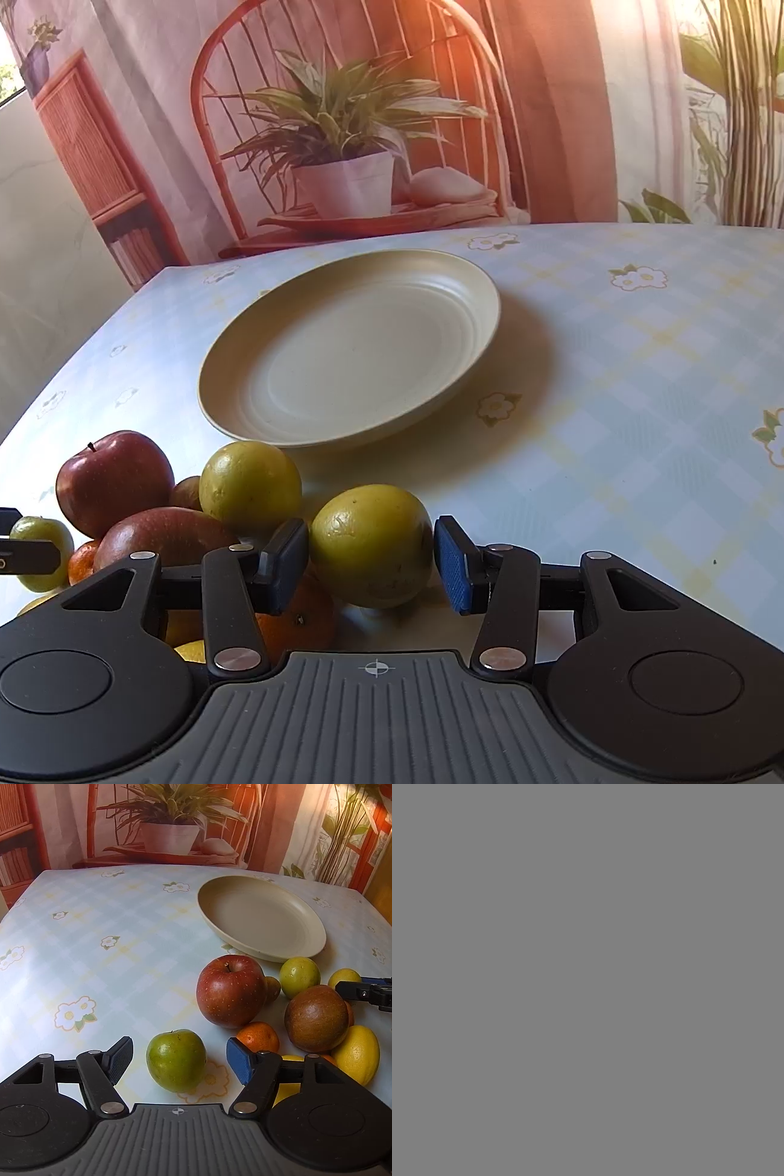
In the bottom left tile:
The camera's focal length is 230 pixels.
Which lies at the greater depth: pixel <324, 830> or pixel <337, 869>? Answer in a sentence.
Of pixel <324, 830> and pixel <337, 869>, the more remote from the camera is pixel <337, 869>.
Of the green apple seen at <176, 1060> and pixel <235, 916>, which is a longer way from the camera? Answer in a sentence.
Of the green apple seen at <176, 1060> and pixel <235, 916>, the one sitting further away is pixel <235, 916>.
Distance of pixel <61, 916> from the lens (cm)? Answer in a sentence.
As far as I can tell, pixel <61, 916> is 27 cm from the camera.
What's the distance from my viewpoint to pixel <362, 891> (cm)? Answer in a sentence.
The image puts pixel <362, 891> at a depth of 58 cm.
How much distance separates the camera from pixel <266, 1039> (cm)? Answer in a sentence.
Pixel <266, 1039> appears at a camera distance of 17 cm.
